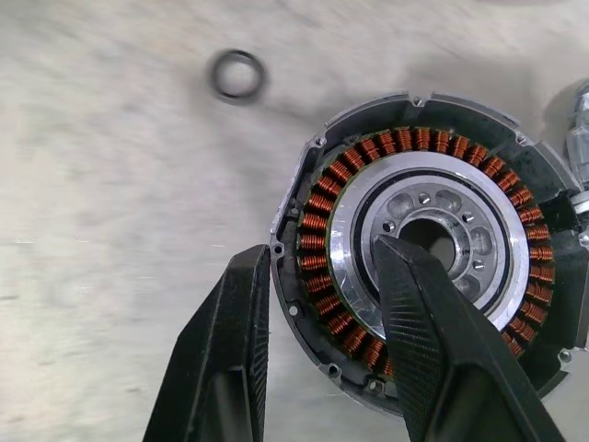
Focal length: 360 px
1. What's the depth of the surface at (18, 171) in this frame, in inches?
4.9in
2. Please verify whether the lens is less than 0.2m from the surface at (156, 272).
Yes
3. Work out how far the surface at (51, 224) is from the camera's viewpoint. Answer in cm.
12.3cm
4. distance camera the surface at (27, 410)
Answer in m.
0.114m
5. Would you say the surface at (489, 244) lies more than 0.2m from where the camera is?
No
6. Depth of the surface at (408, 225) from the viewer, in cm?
11.1cm
